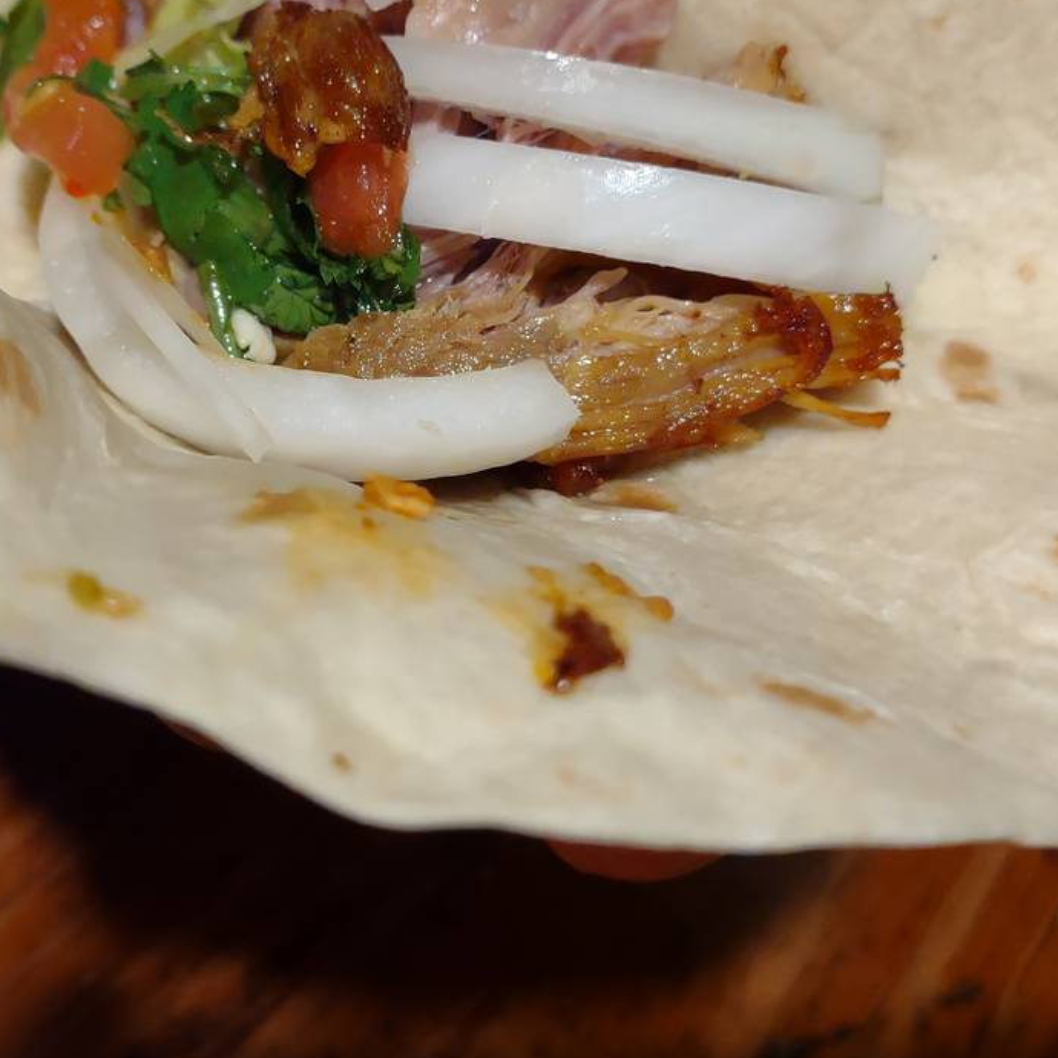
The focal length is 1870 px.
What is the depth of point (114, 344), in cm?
16.6
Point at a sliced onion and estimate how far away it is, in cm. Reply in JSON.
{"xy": [663, 215], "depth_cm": 17.0}
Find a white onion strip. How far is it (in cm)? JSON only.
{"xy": [281, 391], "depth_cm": 16.3}
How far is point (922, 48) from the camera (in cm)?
18.2
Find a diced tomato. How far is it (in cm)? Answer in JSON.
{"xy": [82, 9], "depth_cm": 19.0}
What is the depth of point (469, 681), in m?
0.134
